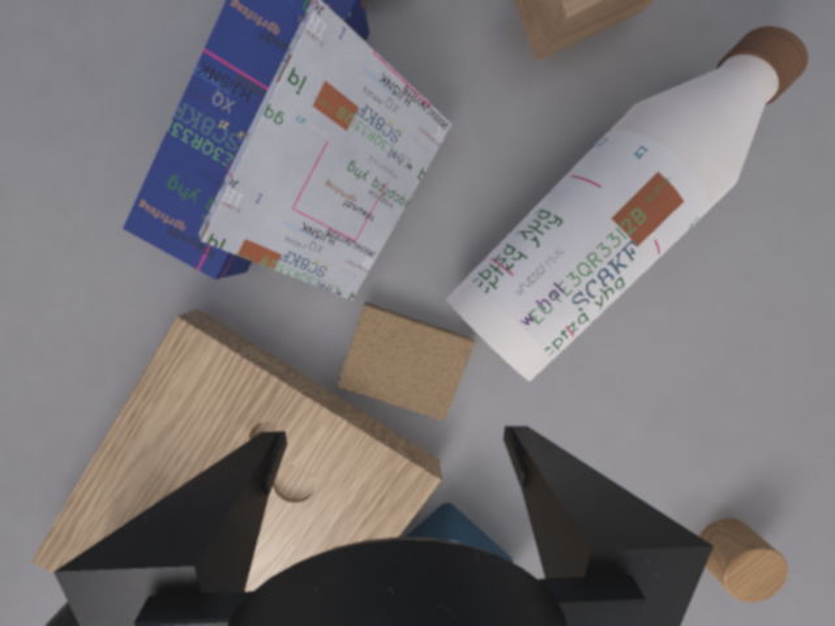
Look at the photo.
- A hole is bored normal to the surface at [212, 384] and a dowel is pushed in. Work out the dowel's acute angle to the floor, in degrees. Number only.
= 90
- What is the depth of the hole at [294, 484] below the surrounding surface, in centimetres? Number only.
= 0.3
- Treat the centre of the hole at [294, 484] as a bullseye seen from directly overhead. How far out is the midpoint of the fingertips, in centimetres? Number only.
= 8.8
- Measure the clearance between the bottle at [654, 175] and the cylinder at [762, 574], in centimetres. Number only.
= 16.9
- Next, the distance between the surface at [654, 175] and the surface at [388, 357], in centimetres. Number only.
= 15.1
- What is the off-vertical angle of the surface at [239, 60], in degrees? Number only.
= 90
